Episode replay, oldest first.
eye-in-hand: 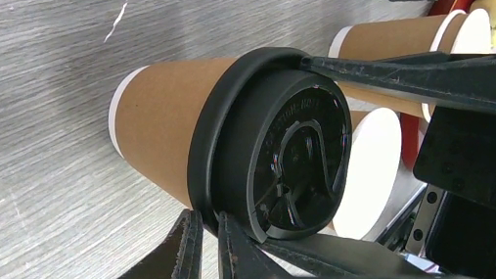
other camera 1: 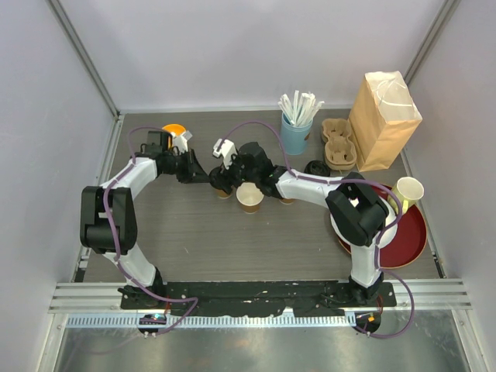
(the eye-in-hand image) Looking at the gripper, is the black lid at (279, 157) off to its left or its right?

Right.

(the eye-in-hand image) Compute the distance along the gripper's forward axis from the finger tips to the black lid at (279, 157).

0.7 inches.

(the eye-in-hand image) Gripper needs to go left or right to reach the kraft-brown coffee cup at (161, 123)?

Left.

